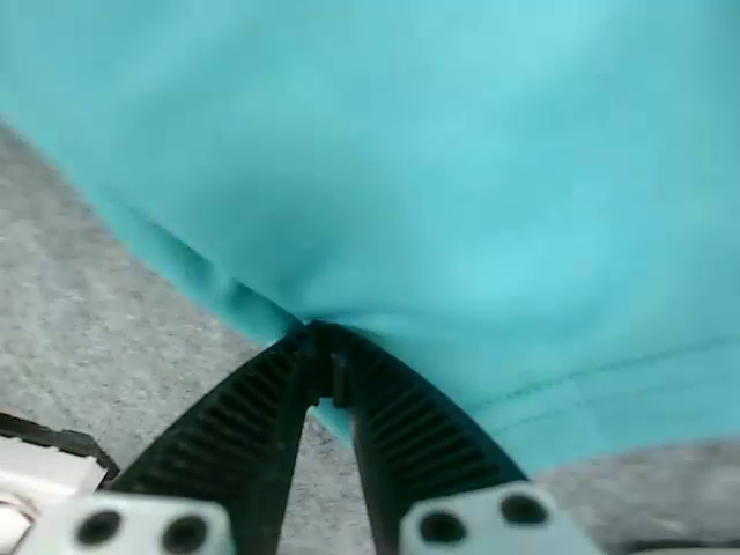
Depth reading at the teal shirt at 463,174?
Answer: 4.5 inches
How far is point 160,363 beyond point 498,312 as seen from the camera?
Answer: 1.7 inches
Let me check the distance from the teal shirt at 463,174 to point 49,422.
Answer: 7.3 inches
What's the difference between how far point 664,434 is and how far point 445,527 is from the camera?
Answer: 2.6 inches
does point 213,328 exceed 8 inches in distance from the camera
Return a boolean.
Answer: false
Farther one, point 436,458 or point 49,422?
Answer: point 49,422
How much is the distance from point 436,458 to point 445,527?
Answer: 0.6 inches
